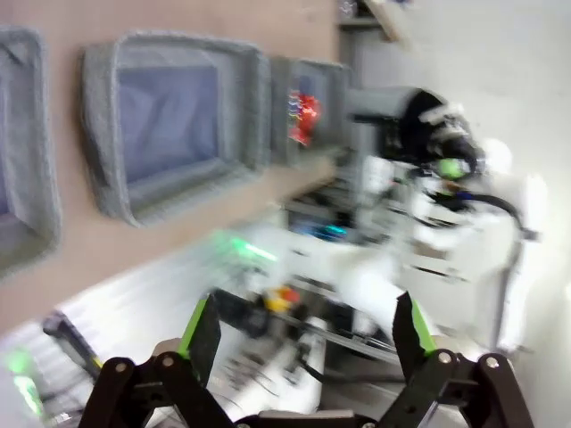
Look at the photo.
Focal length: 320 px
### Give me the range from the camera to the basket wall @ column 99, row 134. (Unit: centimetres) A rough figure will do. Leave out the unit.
30

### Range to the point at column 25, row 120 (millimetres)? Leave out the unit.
250

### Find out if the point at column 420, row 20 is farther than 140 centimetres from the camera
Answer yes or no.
Yes

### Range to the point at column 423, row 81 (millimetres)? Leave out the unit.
3034

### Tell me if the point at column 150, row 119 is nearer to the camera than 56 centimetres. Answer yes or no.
Yes

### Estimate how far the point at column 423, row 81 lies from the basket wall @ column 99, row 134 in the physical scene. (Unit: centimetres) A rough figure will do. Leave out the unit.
348

